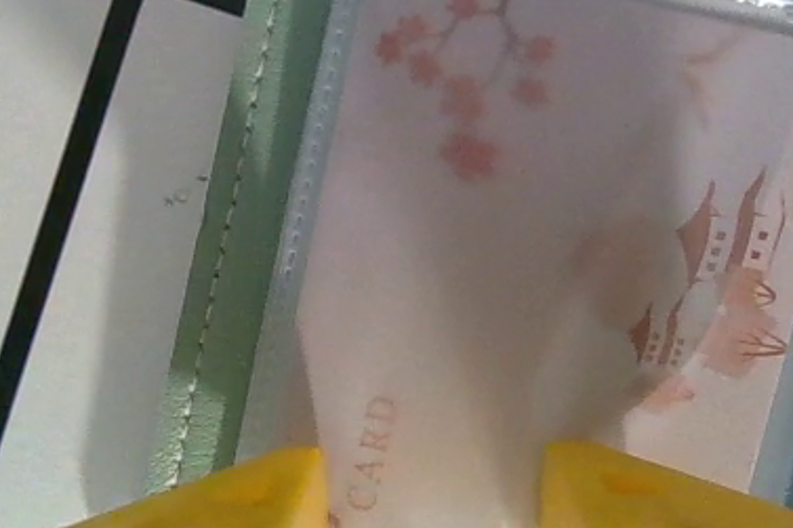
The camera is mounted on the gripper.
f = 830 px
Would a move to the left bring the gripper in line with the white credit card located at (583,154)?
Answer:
No
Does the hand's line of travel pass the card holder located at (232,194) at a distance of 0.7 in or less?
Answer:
No
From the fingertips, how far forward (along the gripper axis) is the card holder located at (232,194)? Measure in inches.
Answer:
1.0 in
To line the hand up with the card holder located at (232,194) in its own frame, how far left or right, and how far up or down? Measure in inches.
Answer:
Left by 1.0 in, up by 1.0 in
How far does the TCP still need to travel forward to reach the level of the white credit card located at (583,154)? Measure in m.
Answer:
0.015 m
